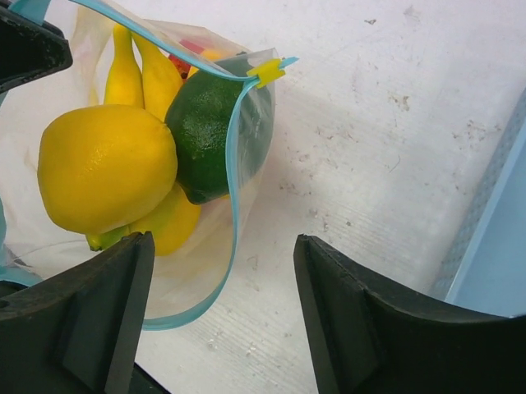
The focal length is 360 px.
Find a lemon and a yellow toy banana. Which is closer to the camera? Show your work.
Lemon: pixel (108, 156), depth: about 16.3 cm
Yellow toy banana: pixel (161, 74), depth: about 28.1 cm
Compare the depths: 16.3 < 28.1
Closer: lemon
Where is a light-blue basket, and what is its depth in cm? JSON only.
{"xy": [509, 275], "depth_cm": 28.0}
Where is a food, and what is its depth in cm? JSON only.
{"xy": [170, 222], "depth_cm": 23.2}
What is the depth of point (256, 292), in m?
0.33
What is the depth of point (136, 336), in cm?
12.4
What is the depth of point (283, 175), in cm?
35.2
